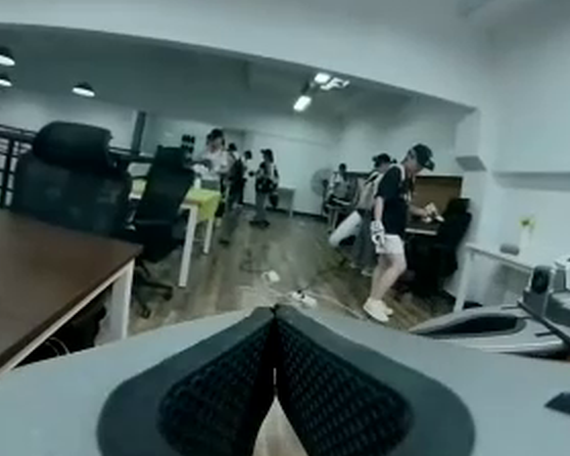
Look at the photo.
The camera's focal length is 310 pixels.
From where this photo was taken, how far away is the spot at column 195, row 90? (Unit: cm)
420.7 cm

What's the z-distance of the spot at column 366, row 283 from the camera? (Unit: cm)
370.0 cm

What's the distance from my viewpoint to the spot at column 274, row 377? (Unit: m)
0.109 m

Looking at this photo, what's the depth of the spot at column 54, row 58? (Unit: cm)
369.1 cm

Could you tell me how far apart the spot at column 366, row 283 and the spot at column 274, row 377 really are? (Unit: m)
3.769 m

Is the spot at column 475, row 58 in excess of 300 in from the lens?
no

